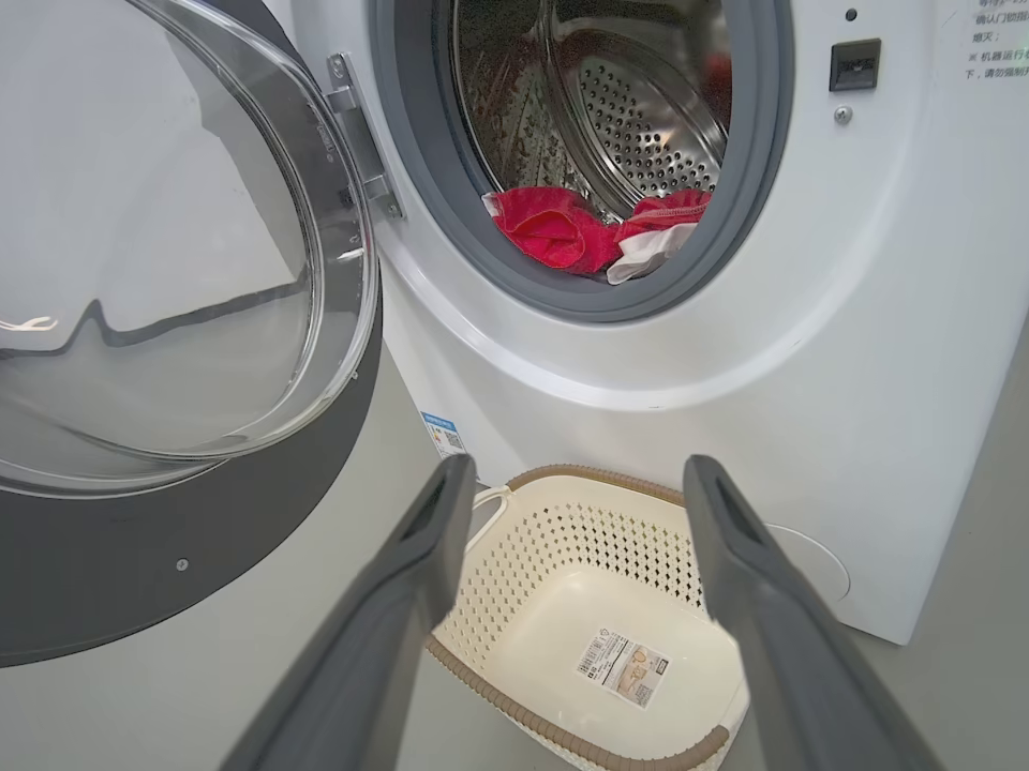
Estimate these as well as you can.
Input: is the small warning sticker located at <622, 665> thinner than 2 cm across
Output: nope
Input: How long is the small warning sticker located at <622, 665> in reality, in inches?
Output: It's 3.2 in long.
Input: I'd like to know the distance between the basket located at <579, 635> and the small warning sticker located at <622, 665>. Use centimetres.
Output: Close to 5.9 cm.
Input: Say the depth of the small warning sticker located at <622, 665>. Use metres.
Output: I'd say 0.535 m.
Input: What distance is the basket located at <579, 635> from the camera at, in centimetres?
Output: I'd say 57.3 cm.
